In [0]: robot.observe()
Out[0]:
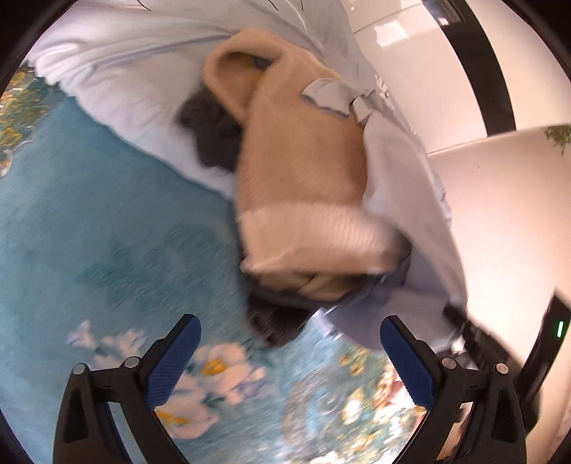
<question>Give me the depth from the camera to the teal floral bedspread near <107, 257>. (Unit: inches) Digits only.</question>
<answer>6.3</answer>
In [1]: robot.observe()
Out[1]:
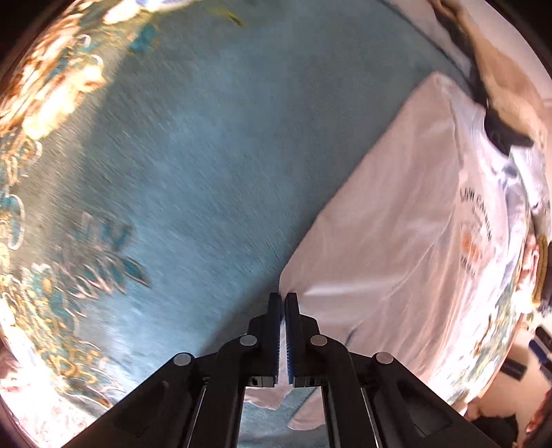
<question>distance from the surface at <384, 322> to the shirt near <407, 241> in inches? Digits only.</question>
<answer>3.3</answer>
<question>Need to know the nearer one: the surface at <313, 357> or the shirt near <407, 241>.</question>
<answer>surface at <313, 357></answer>
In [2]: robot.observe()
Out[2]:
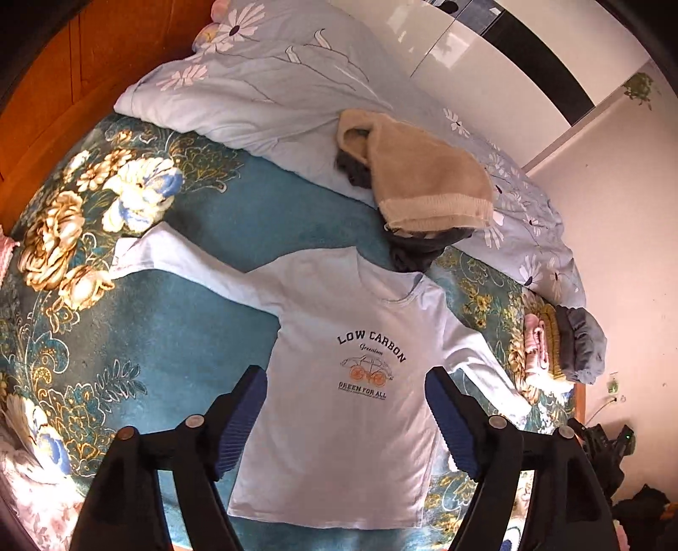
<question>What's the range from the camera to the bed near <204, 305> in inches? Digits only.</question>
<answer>14.0</answer>
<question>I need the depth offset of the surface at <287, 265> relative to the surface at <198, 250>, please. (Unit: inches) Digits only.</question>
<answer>2.4</answer>
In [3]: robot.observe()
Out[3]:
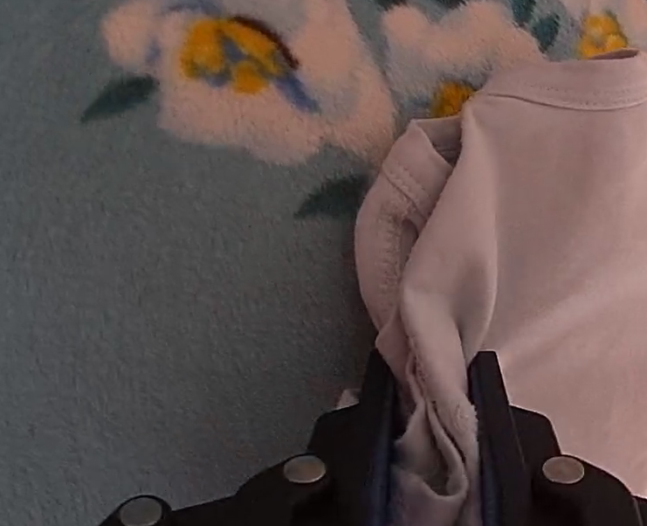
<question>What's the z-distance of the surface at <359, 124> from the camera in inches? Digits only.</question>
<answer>5.6</answer>
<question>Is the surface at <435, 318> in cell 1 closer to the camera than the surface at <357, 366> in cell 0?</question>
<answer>Yes.</answer>
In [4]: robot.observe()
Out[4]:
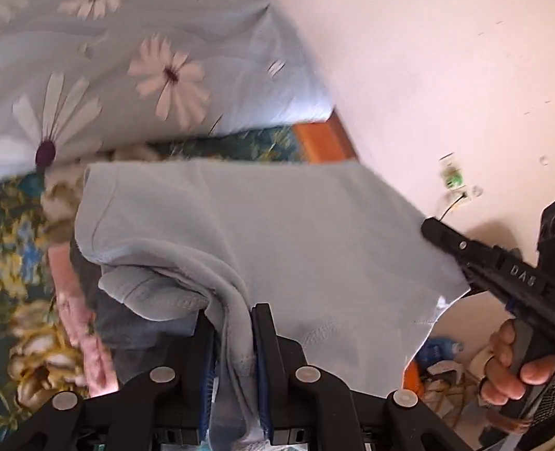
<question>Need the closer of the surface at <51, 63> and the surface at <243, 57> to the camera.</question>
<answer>surface at <51, 63></answer>
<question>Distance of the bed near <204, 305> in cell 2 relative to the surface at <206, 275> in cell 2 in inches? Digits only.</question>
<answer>1.8</answer>
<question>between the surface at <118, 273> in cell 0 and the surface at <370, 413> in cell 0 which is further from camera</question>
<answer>surface at <370, 413> in cell 0</answer>
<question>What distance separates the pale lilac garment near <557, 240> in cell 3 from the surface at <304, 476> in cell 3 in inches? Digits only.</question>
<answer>3.9</answer>
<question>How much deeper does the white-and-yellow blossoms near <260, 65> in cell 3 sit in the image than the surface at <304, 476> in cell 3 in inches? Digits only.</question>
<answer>2.1</answer>
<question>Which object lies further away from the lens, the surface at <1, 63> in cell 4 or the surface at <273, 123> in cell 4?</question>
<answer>surface at <273, 123> in cell 4</answer>
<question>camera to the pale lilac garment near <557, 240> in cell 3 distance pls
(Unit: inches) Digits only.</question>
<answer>5.5</answer>
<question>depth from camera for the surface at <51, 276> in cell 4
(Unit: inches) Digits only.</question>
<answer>11.9</answer>
